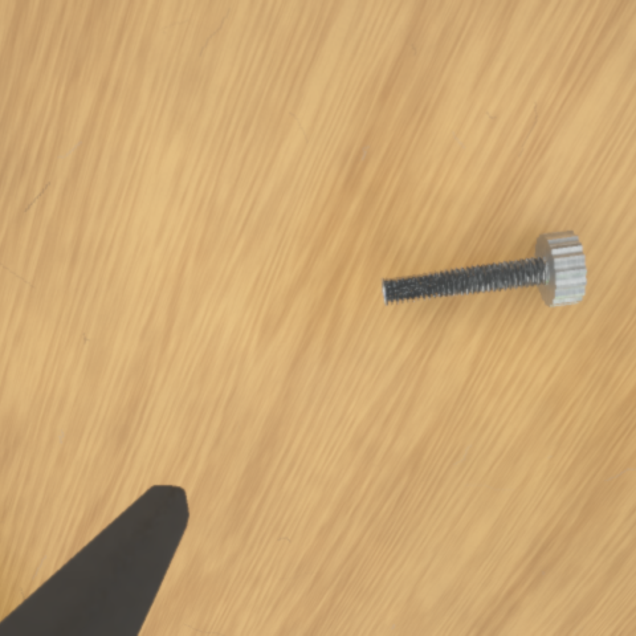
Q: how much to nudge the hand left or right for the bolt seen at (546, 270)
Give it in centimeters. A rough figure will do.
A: Something like 3cm right.
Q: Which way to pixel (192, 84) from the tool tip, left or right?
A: Left, I think.
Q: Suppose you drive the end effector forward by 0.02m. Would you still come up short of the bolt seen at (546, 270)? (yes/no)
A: Yes
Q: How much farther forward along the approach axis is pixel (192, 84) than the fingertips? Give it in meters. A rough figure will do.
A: Approximately 0.06m.
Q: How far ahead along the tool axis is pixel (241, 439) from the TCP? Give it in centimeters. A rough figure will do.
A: Around 6cm to go.
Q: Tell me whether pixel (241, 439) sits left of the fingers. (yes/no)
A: Yes
